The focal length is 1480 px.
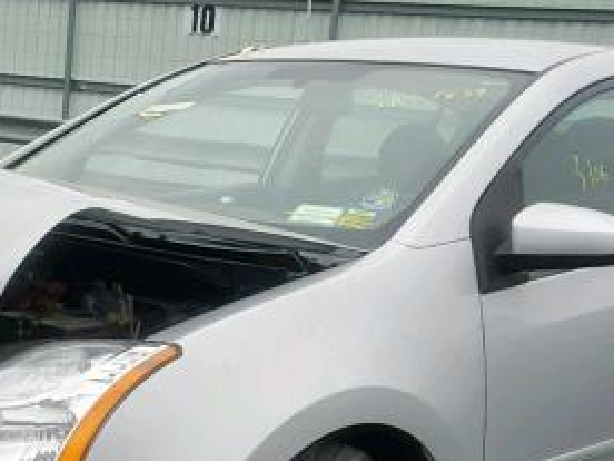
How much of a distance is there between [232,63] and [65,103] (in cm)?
1178

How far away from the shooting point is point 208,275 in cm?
333

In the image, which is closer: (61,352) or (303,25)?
(61,352)

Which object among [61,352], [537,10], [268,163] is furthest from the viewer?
[537,10]

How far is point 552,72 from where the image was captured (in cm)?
403

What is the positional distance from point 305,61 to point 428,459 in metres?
1.54

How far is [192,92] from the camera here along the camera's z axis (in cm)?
446

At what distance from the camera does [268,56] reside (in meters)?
4.57

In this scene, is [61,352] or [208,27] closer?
[61,352]

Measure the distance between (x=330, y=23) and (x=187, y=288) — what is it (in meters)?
11.4

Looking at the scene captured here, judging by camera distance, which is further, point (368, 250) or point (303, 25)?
point (303, 25)

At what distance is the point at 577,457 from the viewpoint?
3.76m

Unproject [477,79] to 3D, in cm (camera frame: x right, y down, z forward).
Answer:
(46, -40, 405)

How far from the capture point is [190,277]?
335cm

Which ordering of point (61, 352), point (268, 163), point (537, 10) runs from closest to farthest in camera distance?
1. point (61, 352)
2. point (268, 163)
3. point (537, 10)

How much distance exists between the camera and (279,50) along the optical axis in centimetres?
462

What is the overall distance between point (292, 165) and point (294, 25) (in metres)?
11.1

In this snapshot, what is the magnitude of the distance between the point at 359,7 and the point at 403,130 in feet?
35.4

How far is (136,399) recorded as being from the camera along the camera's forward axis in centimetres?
276

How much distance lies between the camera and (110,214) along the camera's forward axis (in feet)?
10.1

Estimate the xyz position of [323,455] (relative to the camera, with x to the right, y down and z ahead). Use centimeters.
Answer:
(4, 47, 308)

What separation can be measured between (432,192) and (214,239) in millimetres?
665

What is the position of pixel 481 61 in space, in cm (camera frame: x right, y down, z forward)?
(48, -47, 417)
